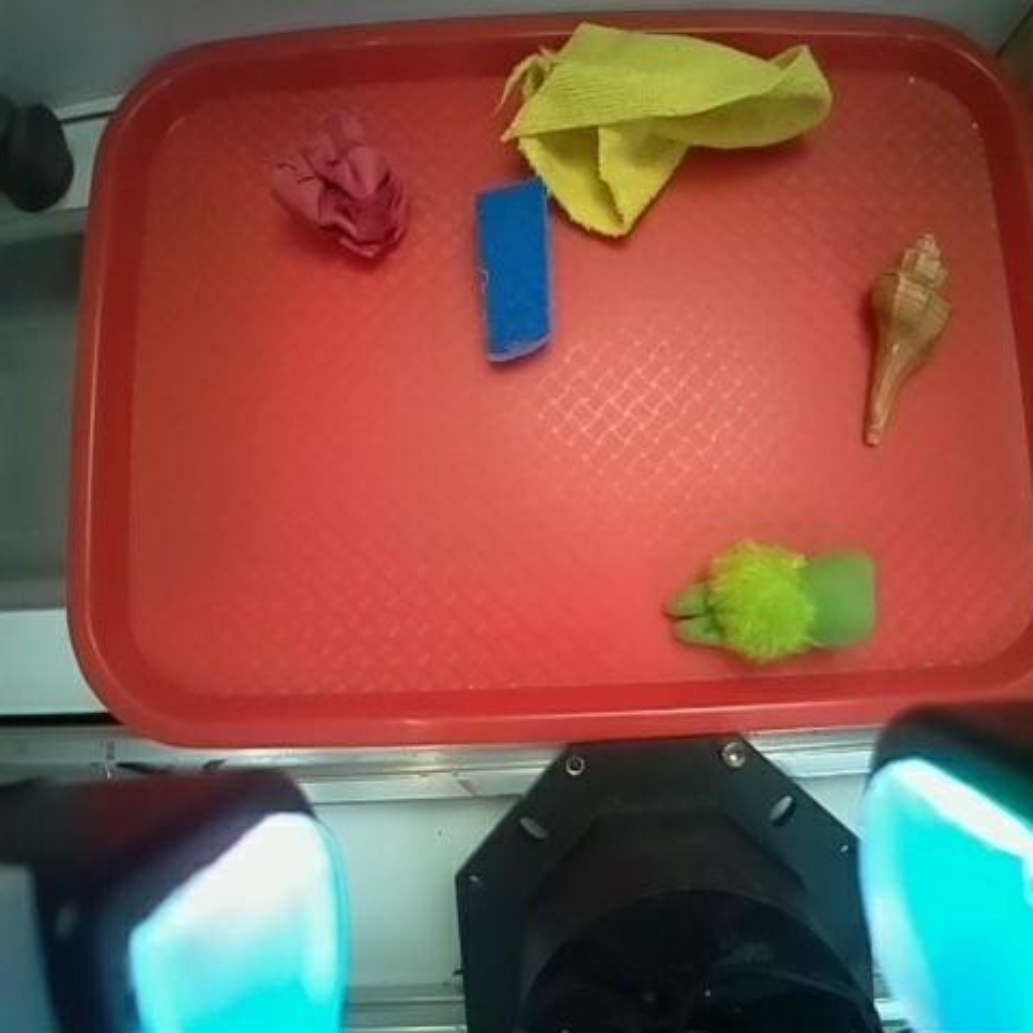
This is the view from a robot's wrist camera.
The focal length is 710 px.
Can you tell me if the blue sponge is too wide for a gripper that opens to 1 cm? (Y/N)
Y

Which way across the photo must the fuzzy green toy be dragged so that it reaches the red paper at pixel (345, 190)? Answer right or left.
left

Someone wants to drag the tan spiral seashell to the big red tray at pixel (384, 625). Do they drag it right or left in the picture?
left

one word, left or right: which side of the crumpled yellow cloth at pixel (663, 112) is the tan spiral seashell on in the picture?
right

